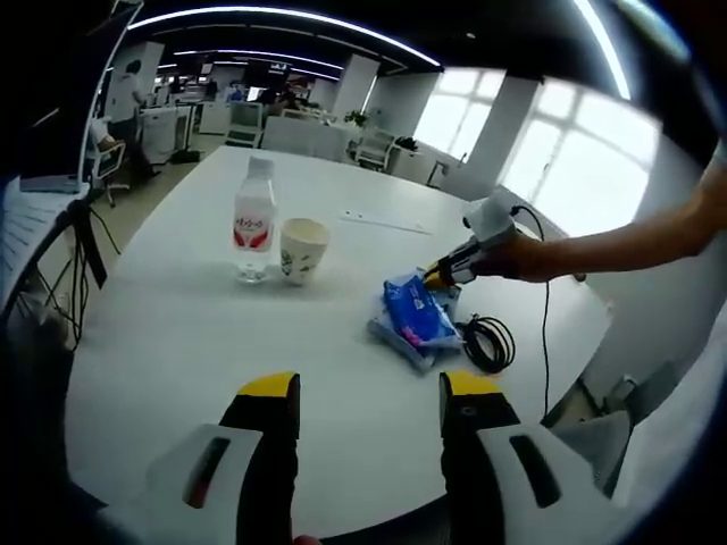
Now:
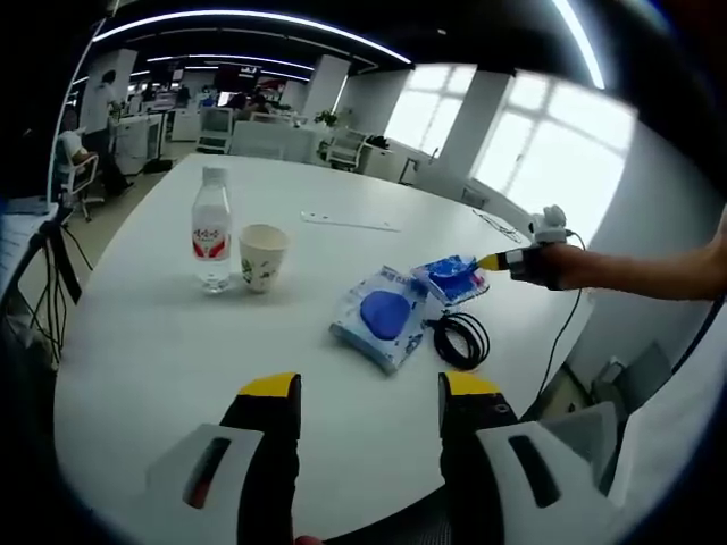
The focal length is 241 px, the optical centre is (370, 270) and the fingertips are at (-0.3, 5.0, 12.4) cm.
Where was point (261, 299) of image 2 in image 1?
[299, 292]
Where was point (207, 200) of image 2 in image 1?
[251, 190]
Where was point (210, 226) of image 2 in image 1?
[254, 216]
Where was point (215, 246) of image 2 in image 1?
[257, 237]
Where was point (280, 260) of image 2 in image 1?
[321, 255]
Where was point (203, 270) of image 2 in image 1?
[242, 260]
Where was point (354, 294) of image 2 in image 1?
[391, 293]
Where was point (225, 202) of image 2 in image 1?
[271, 193]
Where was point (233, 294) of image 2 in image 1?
[270, 286]
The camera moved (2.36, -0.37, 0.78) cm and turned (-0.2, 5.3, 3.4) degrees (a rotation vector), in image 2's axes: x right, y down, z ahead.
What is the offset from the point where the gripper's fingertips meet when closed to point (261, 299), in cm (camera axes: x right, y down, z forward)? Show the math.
Match in image 1: (299, 292)
Lens distortion: too large to triangulate
Depth by eye ≈ 31.6 cm
Right of the camera ≈ -15.5 cm
Down from the camera ≈ 4.1 cm
Offset = (right, down, depth) − fingertips = (-15.5, 4.1, 31.6) − (-0.3, 5.0, 12.4) = (-15.2, -0.9, 19.2) cm
Is that point where the fingertips would close? no
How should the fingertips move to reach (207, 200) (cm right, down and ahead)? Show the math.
Match in image 1: (251, 190)
Lens distortion: too large to triangulate
Depth by eye ≈ 21.7 cm
Right of the camera ≈ -18.4 cm
Down from the camera ≈ -7.9 cm
Offset = (right, down, depth) − fingertips = (-18.4, -7.9, 21.7) − (-0.3, 5.0, 12.4) = (-18.1, -12.9, 9.3) cm
Is that point where the fingertips would close? no
